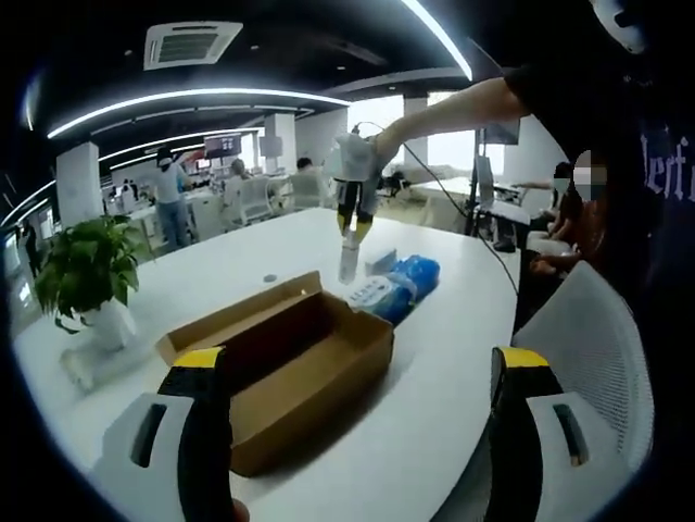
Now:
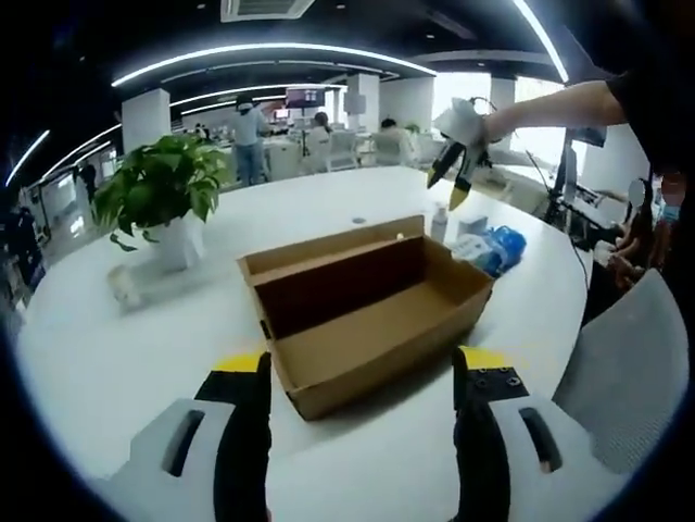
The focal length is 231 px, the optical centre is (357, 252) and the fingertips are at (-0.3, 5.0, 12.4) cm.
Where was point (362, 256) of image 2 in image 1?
[271, 319]
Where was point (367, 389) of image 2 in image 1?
[286, 445]
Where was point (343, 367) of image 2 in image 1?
[263, 425]
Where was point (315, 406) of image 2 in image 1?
[249, 463]
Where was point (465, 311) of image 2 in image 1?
[369, 358]
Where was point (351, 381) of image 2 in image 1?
[271, 438]
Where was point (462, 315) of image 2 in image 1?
[366, 362]
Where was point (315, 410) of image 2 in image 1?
[250, 467]
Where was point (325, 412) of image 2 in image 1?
[258, 469]
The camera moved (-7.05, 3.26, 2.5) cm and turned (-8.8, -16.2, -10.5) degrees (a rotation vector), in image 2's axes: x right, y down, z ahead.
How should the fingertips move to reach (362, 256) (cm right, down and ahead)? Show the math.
Match in image 1: (271, 319)
Lens distortion: too large to triangulate
Depth ≈ 33.3 cm
Right of the camera = (x − centre x) × depth ÷ focal length = (362 − 357) × 33.3 ÷ 231 = 0.7 cm
Down from the camera = (y − centre y) × depth ÷ focal length = (256 − 252) × 33.3 ÷ 231 = 0.6 cm
Offset = (right, down, depth) − fingertips = (0.7, 0.6, 33.3) − (-0.3, 5.0, 12.4) = (1.0, -4.4, 20.9) cm
Would the fingertips close on that exact spot? no
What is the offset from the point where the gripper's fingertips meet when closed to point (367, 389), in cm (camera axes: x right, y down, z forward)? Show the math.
Match in image 1: (286, 445)
Lens distortion: too large to triangulate
Depth ≈ 21.9 cm
Right of the camera ≈ 1.1 cm
Down from the camera ≈ 15.0 cm
Offset = (right, down, depth) − fingertips = (1.1, 15.0, 21.9) − (-0.3, 5.0, 12.4) = (1.4, 10.0, 9.5) cm
Would the fingertips close on that exact spot? no
